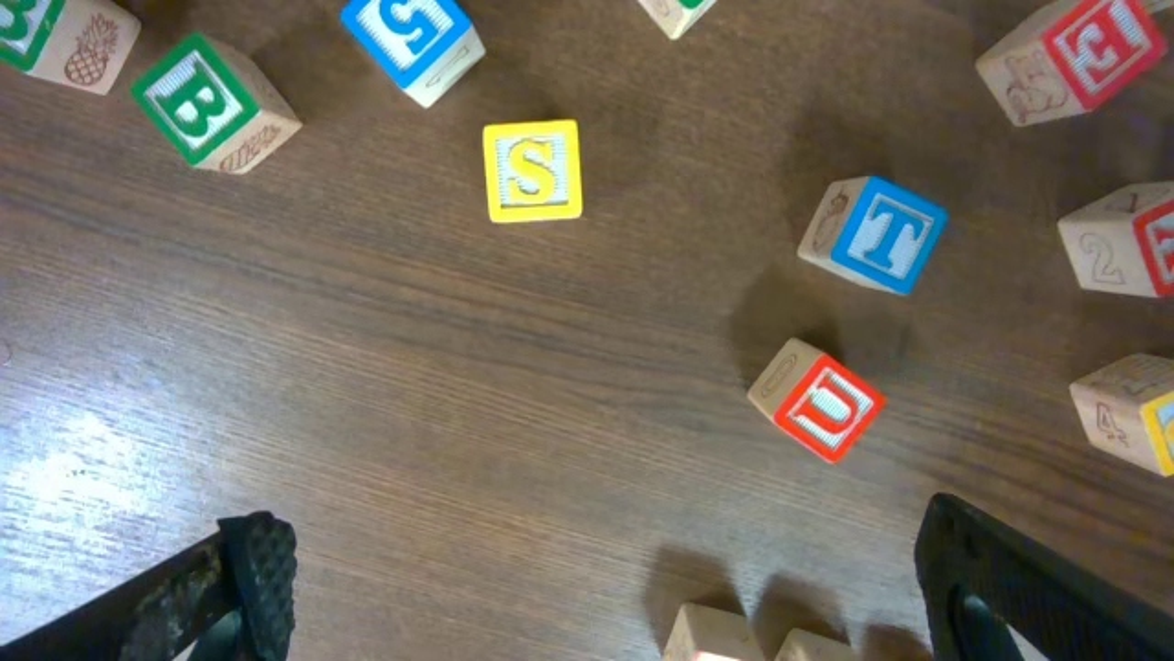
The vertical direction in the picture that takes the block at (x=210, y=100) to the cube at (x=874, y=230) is down.
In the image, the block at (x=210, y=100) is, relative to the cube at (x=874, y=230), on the left.
